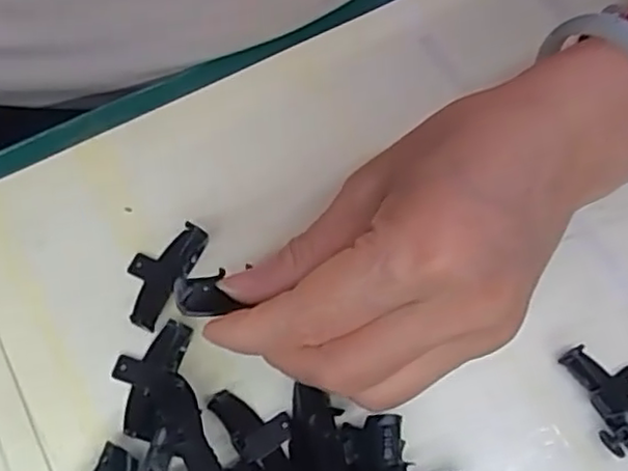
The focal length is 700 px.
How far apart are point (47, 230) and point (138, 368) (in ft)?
0.219

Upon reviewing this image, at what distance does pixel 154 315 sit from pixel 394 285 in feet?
0.349

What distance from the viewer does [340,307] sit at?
190mm

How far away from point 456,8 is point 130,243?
17.6cm

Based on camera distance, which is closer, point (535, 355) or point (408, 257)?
point (408, 257)

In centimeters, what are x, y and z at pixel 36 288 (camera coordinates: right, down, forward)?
(-10.4, 2.0, 25.7)

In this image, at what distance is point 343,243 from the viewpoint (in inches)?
8.41

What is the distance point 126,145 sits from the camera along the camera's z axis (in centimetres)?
27.8

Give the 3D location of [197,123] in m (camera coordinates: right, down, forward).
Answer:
(-0.048, -0.046, 0.284)

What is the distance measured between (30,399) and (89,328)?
0.032 m

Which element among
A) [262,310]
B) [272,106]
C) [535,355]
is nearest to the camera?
[262,310]

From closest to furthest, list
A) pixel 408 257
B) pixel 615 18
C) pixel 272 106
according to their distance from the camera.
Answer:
pixel 408 257, pixel 615 18, pixel 272 106

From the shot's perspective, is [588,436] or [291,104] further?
[291,104]

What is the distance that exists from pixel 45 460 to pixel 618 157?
0.214 metres

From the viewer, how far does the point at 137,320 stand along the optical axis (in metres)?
0.254

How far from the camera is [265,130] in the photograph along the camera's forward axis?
0.284 meters

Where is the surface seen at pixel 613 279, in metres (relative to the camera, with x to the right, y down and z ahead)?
(0.114, 0.017, 0.273)

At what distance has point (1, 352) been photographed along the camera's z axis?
0.247 metres

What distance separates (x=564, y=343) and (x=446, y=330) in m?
0.091

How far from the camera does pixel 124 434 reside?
23.8 cm

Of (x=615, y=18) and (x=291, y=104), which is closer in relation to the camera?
(x=615, y=18)

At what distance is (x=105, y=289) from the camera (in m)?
0.259

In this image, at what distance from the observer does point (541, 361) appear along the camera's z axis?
0.853 ft
